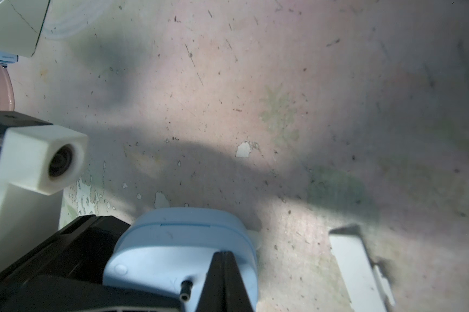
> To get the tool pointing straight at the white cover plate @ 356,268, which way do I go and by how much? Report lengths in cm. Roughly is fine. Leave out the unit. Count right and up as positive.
(8, -1)
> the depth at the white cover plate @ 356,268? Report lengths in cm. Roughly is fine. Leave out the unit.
10
